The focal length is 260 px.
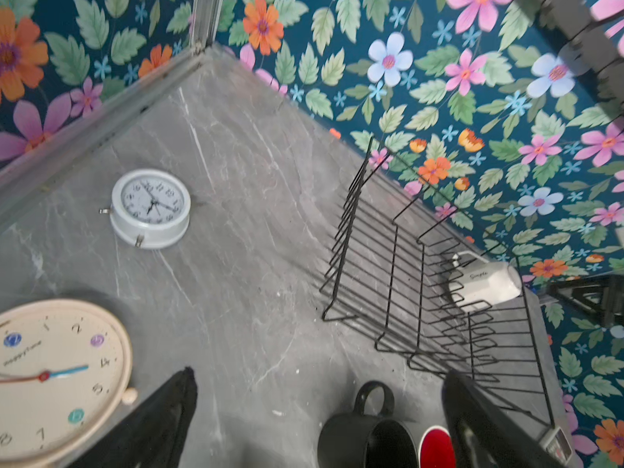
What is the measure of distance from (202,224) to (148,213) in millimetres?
77

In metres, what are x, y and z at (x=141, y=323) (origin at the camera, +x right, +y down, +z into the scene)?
(-0.194, 0.096, 0.304)

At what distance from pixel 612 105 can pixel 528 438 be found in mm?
697

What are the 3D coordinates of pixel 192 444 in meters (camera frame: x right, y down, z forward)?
(-0.127, 0.210, 0.281)

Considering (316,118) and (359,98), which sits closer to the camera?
(359,98)

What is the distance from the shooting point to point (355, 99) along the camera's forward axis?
595mm

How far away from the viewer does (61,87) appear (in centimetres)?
36.1

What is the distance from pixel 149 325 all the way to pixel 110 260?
0.283 feet

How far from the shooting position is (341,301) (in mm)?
445

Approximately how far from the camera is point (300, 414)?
0.343 m

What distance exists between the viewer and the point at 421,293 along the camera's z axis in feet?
1.744

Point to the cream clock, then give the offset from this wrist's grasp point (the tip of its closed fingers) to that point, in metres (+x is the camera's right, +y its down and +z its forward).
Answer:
[37,376], offset (-0.236, 0.062, 0.135)

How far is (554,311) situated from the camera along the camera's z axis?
2.669ft

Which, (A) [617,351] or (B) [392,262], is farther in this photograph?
(A) [617,351]

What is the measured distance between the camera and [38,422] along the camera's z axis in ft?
0.715

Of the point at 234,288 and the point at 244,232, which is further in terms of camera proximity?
the point at 244,232

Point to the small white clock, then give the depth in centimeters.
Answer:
(150, 209), 32.2 centimeters

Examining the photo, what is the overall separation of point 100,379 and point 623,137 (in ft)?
2.942

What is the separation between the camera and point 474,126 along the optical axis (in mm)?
563
